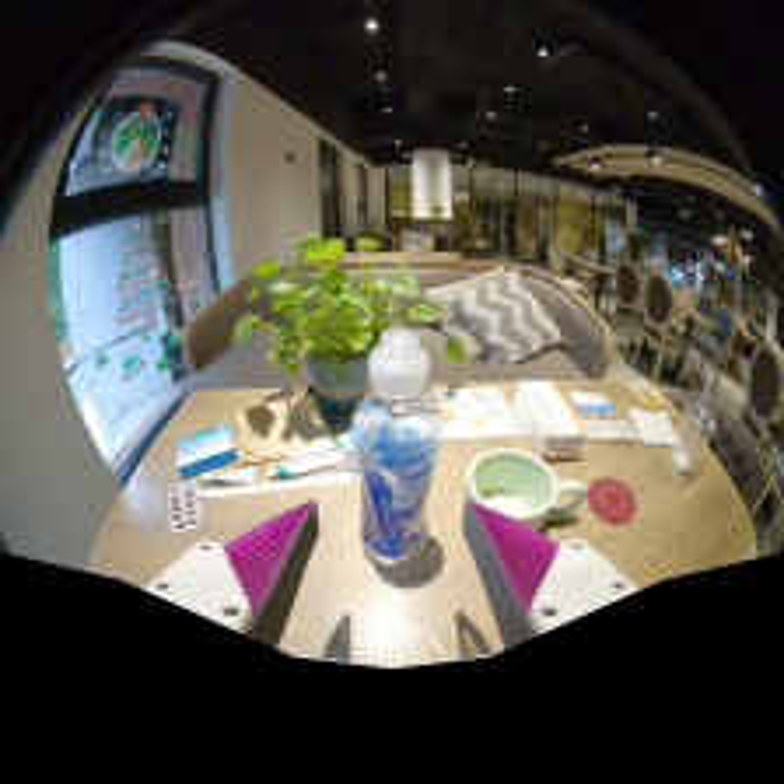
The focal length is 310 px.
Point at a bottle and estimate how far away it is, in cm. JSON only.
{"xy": [397, 449], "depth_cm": 20.7}
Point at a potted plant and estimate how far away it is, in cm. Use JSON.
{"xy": [334, 327], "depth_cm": 42.7}
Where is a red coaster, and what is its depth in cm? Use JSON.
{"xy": [614, 502], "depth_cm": 32.9}
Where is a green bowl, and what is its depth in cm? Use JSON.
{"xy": [516, 484], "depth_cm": 34.5}
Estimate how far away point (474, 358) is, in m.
1.215
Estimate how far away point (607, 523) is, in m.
0.302
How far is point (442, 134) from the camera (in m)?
3.526
